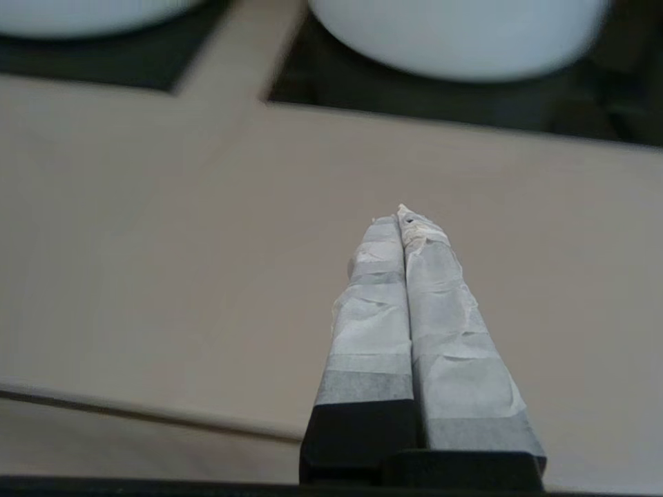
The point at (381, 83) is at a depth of 399mm.
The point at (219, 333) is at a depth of 276mm.
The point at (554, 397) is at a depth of 240mm.
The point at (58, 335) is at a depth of 283mm.
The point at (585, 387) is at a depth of 242mm.
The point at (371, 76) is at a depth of 405mm.
